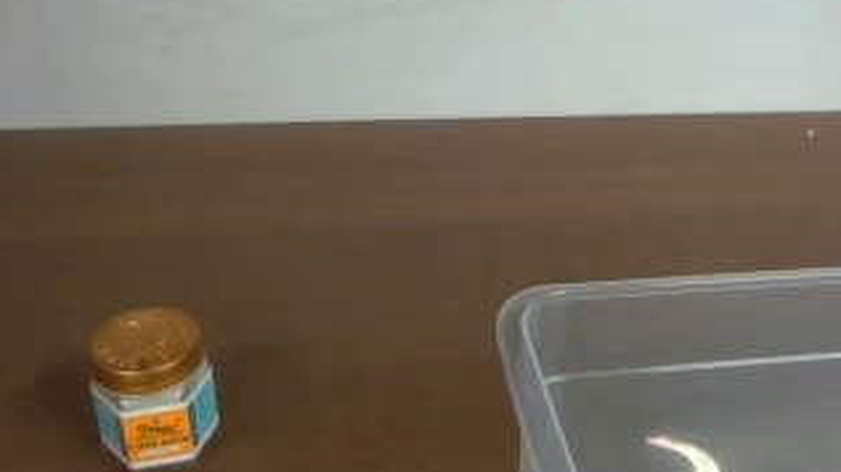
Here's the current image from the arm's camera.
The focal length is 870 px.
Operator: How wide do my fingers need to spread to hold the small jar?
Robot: Approx. 4.1 cm.
